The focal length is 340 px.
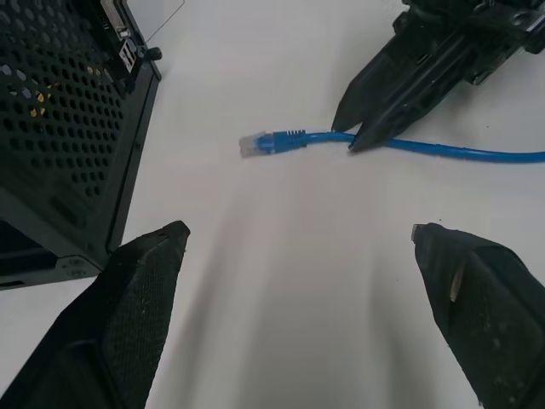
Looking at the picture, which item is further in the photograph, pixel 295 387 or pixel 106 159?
pixel 106 159

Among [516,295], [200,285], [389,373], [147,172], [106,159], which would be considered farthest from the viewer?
[147,172]

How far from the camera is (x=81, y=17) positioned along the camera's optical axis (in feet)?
0.615

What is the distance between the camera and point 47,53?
0.155 metres

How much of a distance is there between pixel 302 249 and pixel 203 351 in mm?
65

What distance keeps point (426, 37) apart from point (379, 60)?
0.029 metres

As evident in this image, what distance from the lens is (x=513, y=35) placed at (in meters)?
0.140

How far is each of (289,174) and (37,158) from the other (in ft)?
0.400

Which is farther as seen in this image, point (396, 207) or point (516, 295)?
point (396, 207)

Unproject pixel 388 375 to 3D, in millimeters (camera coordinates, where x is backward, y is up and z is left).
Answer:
(-127, -64, -44)

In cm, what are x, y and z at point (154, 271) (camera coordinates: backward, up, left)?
(-7.7, -1.5, 2.7)

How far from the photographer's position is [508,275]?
65 mm

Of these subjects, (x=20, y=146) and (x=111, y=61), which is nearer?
(x=20, y=146)

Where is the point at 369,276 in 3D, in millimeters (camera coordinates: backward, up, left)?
(-151, -31, -43)

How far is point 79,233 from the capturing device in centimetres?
15.9

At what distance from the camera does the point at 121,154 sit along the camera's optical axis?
0.208 meters

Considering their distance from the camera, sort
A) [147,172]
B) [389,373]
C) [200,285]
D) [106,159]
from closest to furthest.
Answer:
[389,373] → [200,285] → [106,159] → [147,172]

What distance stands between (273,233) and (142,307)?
0.354ft

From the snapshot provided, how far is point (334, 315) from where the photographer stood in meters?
0.144

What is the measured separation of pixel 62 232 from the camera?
0.147 m

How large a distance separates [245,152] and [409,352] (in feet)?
0.468

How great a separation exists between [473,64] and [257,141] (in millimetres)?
121

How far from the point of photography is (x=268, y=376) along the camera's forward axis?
5.32 inches
